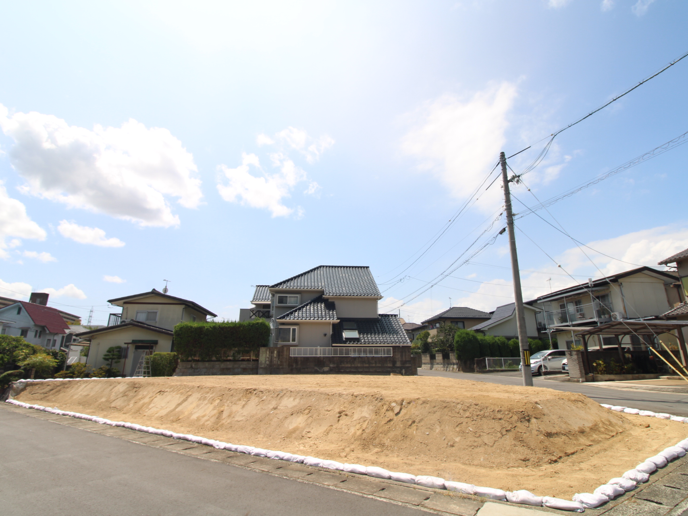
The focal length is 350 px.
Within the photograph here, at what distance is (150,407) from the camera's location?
36.6 feet

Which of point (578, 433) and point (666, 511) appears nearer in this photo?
point (666, 511)

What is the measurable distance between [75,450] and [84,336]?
18.9 metres

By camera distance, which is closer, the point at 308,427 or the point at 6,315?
the point at 308,427

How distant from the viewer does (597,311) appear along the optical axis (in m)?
28.2

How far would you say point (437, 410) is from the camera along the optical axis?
6.71m

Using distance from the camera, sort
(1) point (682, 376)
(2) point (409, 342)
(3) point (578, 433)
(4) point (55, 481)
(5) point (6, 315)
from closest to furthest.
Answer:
(4) point (55, 481) < (3) point (578, 433) < (1) point (682, 376) < (2) point (409, 342) < (5) point (6, 315)

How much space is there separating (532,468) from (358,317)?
18.9 metres

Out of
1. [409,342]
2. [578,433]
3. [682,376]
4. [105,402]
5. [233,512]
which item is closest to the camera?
[233,512]

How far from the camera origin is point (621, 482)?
15.0 feet

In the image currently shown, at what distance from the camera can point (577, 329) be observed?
58.0 feet

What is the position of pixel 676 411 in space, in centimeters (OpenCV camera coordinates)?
(918, 428, 975)

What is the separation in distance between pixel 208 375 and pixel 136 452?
11.3 metres

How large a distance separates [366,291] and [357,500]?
20.4 meters

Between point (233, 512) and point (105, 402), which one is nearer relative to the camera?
point (233, 512)

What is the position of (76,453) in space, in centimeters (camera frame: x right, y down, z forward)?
(-515, 378, 663)

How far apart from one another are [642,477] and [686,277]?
2448 centimetres

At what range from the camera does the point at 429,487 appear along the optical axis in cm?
479

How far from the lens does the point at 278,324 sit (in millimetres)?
22311

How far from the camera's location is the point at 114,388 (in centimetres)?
1358

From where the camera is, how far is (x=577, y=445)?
20.0ft

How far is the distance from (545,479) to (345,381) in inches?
328

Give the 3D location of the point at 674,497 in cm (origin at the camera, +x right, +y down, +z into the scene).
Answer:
(409, 297, 435)
